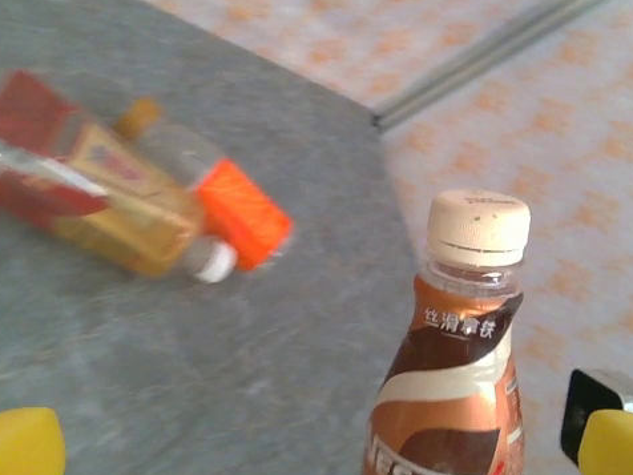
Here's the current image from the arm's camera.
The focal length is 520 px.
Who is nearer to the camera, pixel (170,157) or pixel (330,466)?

Pixel (170,157)

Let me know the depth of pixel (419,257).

Approx. 731 mm

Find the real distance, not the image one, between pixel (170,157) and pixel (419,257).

Approx. 438 mm

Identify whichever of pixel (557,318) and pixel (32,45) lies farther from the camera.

Pixel (557,318)

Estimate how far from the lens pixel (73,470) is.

Approx. 287 mm

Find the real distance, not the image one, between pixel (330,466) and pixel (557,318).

Approx. 395 mm

